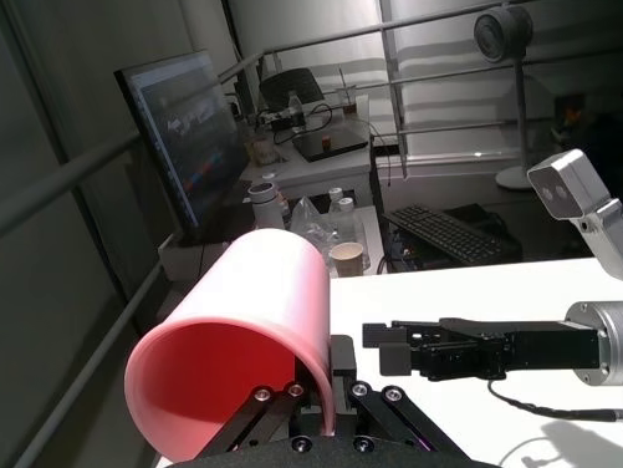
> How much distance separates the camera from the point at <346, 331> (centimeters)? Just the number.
68.4
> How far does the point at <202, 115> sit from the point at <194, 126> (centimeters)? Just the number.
8.4
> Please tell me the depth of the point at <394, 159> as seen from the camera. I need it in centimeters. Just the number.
360.1
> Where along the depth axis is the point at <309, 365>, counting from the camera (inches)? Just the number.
5.4
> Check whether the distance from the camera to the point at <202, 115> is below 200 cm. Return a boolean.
true
